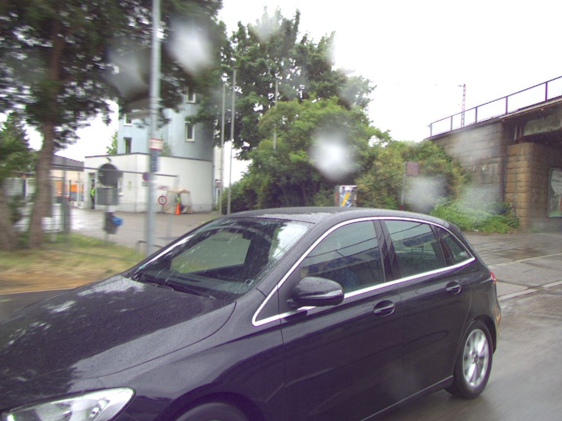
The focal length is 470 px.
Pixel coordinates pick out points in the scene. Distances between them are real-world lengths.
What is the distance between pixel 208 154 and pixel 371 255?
110 feet

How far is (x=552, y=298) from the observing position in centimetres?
852

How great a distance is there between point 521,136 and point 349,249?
2676 cm

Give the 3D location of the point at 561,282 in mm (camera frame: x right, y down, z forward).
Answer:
(6146, 1514, 10621)

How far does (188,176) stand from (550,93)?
22.0m

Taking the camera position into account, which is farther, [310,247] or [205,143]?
[205,143]

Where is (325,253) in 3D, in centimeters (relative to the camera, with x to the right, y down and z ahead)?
(32, 30, 343)

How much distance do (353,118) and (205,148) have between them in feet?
57.2

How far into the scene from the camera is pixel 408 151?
2283cm

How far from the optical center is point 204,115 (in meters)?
32.7

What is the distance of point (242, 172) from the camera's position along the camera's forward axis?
94.9 ft

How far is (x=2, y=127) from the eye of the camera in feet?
30.2

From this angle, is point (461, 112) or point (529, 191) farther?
point (461, 112)

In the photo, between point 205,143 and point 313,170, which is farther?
point 205,143

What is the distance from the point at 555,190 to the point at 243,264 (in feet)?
91.0

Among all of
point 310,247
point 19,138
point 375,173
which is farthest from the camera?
point 375,173

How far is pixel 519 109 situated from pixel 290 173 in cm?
1316

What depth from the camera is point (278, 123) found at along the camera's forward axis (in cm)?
1987

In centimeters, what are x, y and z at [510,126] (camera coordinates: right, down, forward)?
(1284, -456, 2707)

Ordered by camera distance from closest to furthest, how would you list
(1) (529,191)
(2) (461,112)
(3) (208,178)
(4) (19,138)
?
(4) (19,138) < (1) (529,191) < (2) (461,112) < (3) (208,178)

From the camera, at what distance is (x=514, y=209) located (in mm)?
26470

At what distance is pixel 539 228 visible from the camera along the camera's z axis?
995 inches

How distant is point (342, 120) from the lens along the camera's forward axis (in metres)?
20.0
